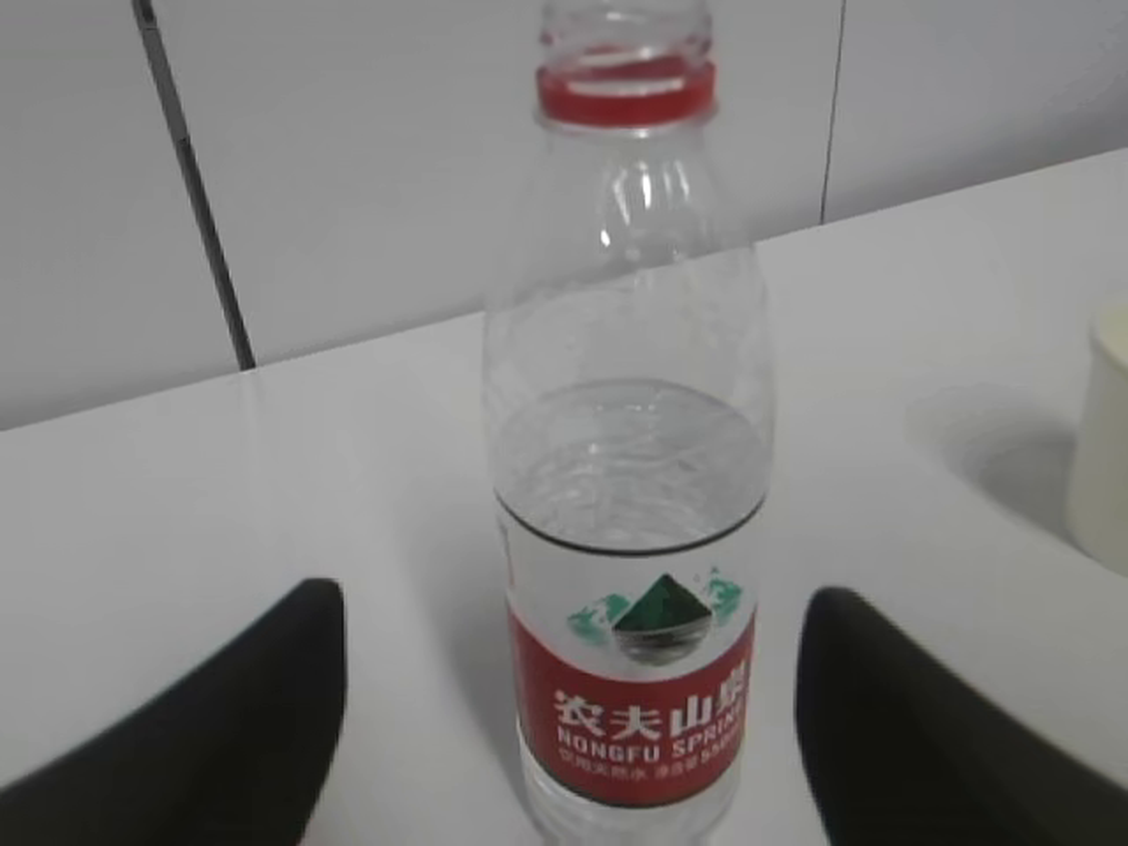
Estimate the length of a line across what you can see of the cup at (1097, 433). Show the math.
Real size ≈ 9.0 cm
Opposite edges: (1097, 318), (1097, 559)
Size in the image = 559 - 318 = 241 px
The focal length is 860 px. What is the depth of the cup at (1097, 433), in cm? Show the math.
Depth = focal length · real size / size in the image = 860 · 9.0 / 241 = 32.1 cm
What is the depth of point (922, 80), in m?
0.61
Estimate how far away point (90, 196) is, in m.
0.41
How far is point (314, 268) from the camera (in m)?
0.48
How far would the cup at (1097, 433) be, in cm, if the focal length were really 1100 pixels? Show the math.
Depth = focal length · real size / size in the image = 1100 · 9.0 / 241 = 41.1 cm
